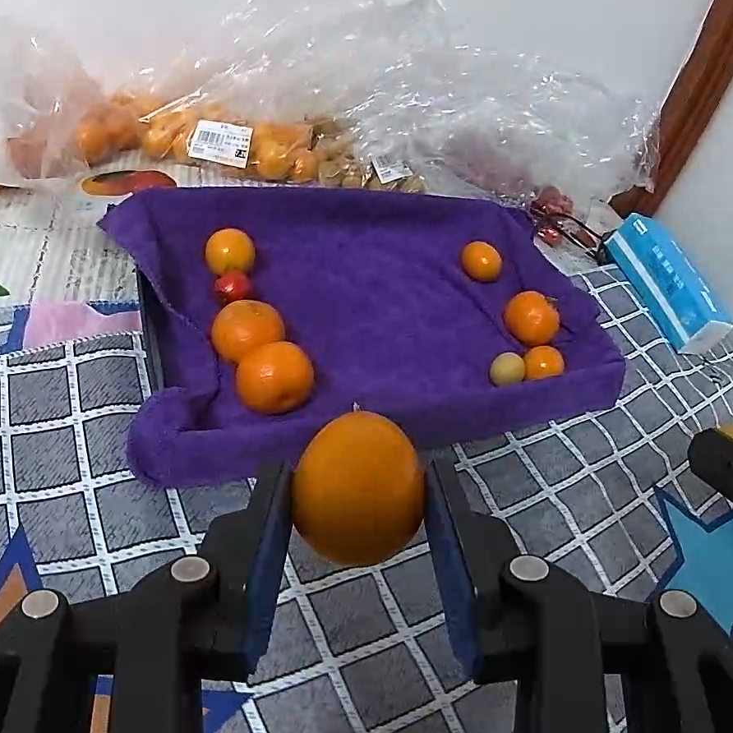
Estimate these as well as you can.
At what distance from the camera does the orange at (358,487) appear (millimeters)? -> 104 millimetres.
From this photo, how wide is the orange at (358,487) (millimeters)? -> 29 millimetres.
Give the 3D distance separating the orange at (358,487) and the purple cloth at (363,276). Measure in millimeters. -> 290 millimetres.
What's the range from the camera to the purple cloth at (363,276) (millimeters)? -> 382 millimetres.
